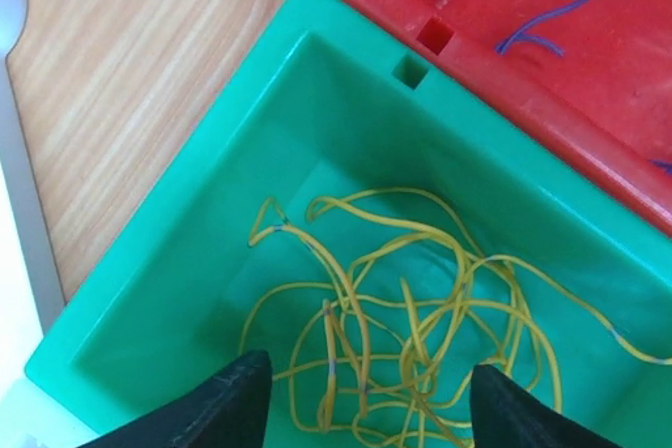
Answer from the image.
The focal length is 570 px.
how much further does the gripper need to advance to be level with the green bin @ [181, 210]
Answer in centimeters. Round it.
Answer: 2 centimeters.
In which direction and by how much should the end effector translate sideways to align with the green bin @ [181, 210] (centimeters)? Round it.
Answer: Left 5 centimeters.
